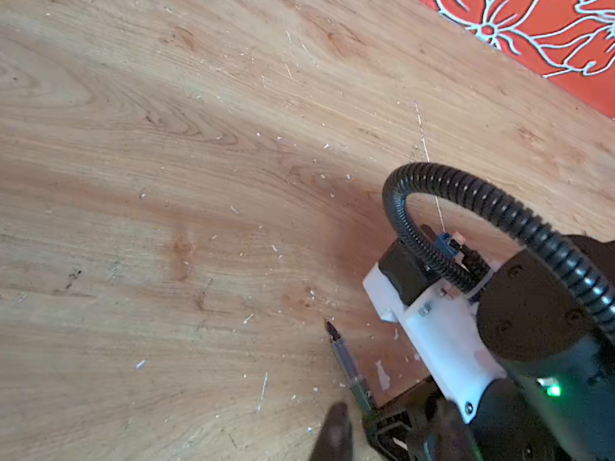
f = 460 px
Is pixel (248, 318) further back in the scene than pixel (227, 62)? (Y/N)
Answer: N
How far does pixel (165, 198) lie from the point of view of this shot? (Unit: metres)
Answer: Roughly 0.336 meters
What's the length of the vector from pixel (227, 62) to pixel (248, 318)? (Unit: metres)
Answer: Roughly 0.209 meters
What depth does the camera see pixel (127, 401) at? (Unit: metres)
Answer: Roughly 0.285 meters
